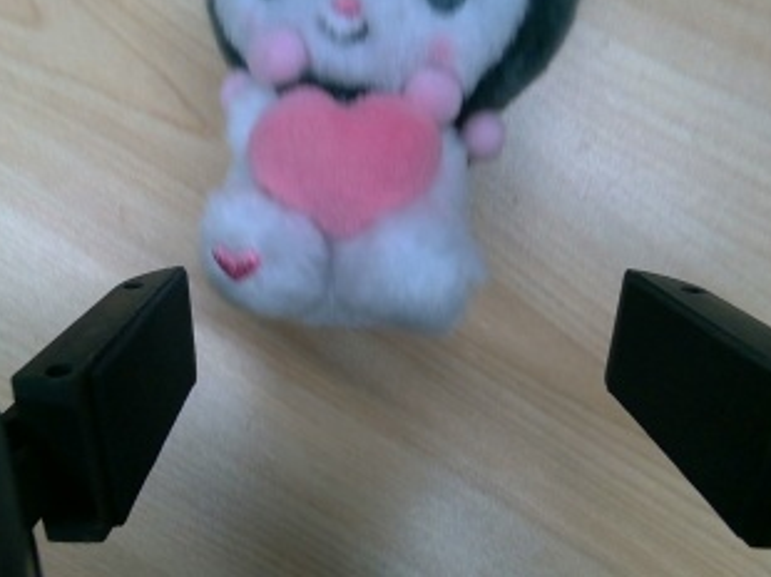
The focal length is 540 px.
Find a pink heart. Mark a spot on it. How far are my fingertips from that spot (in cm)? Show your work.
Where the fingertips would meet: at (397, 309), depth ≈ 11.2 cm
Pink heart: at (344, 155), depth ≈ 8.5 cm
Forward = object depth − fingertip depth = 8.5 − 11.2 = -2.7 cm
Right of the fingertips ≈ -1.0 cm
Down from the fingertips ≈ -2.6 cm
Total distance = √(forward² + right² + down²) = √((-2.7)² + (-1.0)² + (-2.6)²) = 3.9 cm
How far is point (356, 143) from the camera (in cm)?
8.5
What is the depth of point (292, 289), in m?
0.091
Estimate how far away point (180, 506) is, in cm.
14.0
